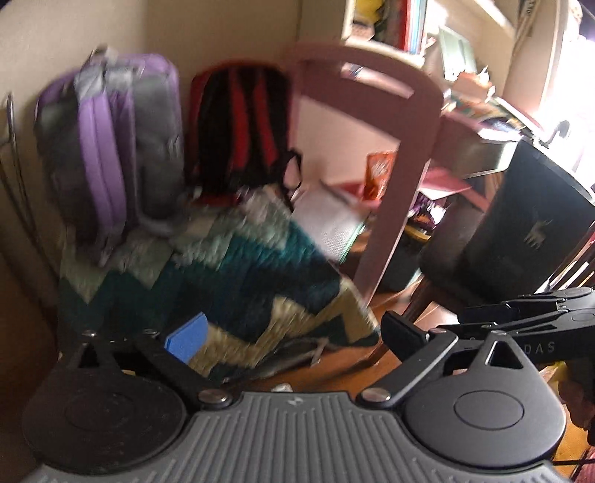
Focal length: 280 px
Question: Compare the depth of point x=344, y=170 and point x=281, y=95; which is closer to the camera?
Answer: Point x=281, y=95.

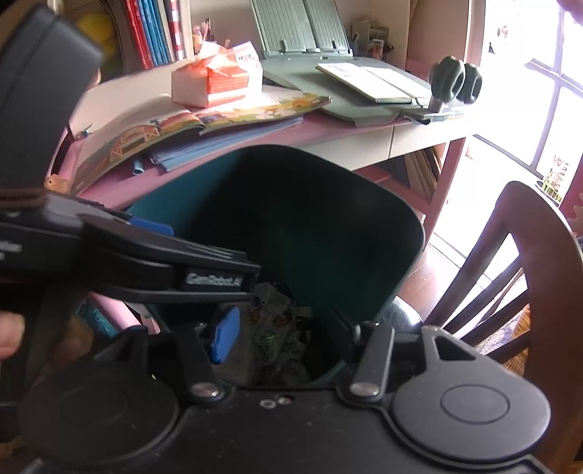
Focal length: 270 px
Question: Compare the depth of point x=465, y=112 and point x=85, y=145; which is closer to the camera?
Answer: Point x=85, y=145.

